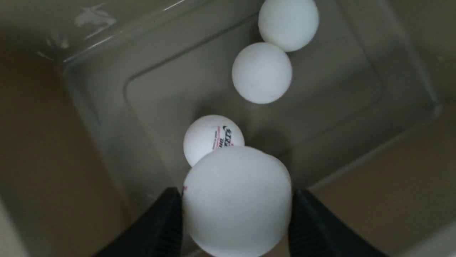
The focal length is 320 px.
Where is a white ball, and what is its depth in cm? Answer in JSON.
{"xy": [262, 72], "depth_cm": 20.5}
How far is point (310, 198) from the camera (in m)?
0.106
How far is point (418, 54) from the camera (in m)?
0.246
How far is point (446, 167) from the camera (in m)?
0.191
